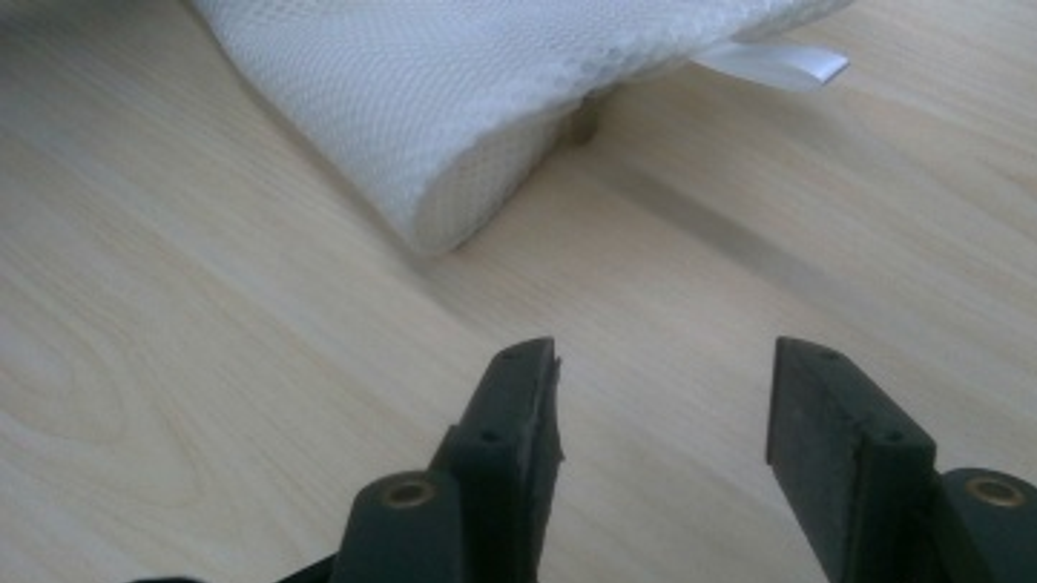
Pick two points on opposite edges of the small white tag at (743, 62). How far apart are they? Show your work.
True size ≈ 4.1 cm
Edges: (693, 58), (836, 72)
Apparent size = √((836 − 693)² + (72 − 58)²) = 144 px
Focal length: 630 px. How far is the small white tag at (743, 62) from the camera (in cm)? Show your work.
Depth = focal length × true size / apparent size = 630 × 4.1 / 144 = 17.9 cm
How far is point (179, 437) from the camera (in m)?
0.167
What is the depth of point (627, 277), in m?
0.173
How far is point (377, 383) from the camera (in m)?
0.168
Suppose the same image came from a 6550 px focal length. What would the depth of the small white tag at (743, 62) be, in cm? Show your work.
Depth = focal length × true size / apparent size = 6550 × 4.1 / 144 = 186.5 cm
